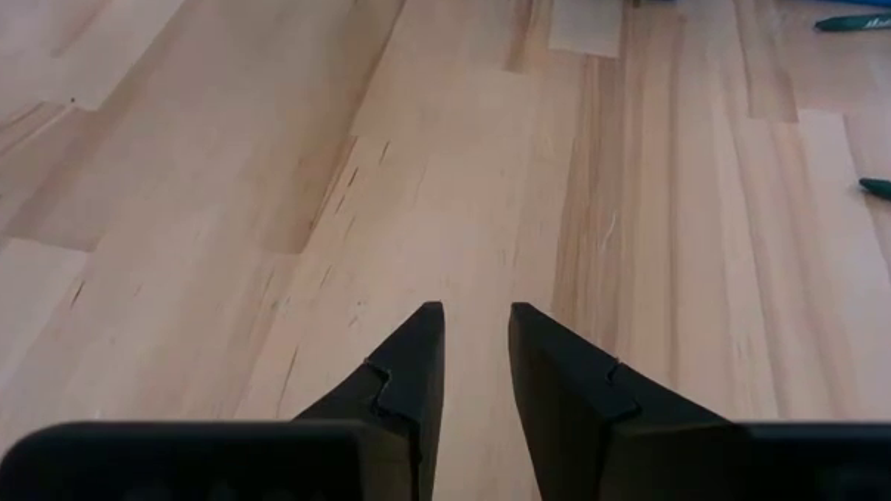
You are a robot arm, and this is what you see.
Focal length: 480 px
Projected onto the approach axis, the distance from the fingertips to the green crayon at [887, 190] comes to 0.124 metres.
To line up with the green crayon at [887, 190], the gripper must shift right.
